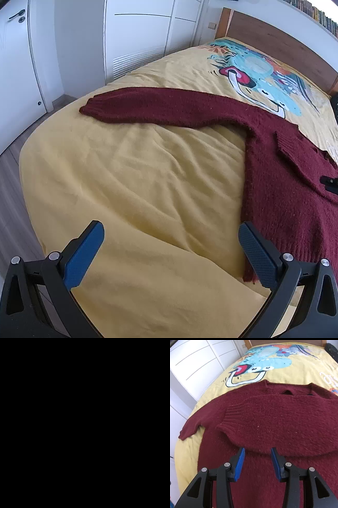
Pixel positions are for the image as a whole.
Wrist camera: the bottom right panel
<question>Please determine how far apart point <234, 442> and the sweater at <272, 422> are. (in mm)</question>
<answer>96</answer>
<question>Which one is more in the foreground, point <261, 491> or point <260, 435>?</question>
<answer>point <261, 491></answer>
<question>In this picture, how far from the camera is the sweater at <272, 422> in mm?</question>
<answer>164</answer>
<question>How far from the camera would you say point <270, 446> is in mm?</question>
<answer>143</answer>
